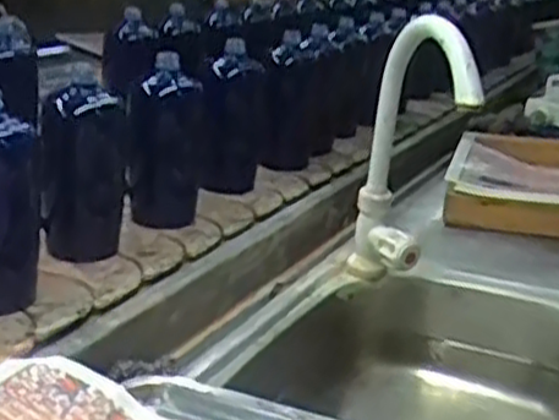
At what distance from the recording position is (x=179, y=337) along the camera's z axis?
0.84 meters

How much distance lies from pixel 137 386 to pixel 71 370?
0.170ft

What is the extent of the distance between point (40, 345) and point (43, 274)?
16.1 centimetres

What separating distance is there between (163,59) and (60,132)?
17.9cm

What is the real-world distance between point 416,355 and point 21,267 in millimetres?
442

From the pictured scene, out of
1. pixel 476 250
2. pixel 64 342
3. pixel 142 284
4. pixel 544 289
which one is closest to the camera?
pixel 64 342

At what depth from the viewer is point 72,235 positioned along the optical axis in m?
0.94

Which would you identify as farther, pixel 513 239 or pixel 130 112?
pixel 513 239

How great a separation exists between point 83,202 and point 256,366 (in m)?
0.27

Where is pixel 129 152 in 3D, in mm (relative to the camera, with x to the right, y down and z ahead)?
(-167, -64, 998)

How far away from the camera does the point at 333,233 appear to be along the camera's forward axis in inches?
45.61

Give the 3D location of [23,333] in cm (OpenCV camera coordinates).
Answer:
(-21.6, 10.4, 75.9)

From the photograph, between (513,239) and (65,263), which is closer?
(65,263)

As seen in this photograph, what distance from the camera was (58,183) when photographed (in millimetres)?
918

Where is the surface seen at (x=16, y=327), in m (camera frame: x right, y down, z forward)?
(-0.225, 0.101, 0.770)

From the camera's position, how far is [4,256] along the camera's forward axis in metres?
0.80

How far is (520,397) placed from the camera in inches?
35.69

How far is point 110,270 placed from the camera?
91.5 centimetres

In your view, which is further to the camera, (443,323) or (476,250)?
(476,250)

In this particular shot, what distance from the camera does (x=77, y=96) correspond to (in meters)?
0.89

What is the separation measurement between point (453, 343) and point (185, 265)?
0.32 meters

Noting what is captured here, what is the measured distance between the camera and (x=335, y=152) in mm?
1381

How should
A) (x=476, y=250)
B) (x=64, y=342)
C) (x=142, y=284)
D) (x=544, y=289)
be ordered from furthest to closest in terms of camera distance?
(x=476, y=250)
(x=544, y=289)
(x=142, y=284)
(x=64, y=342)
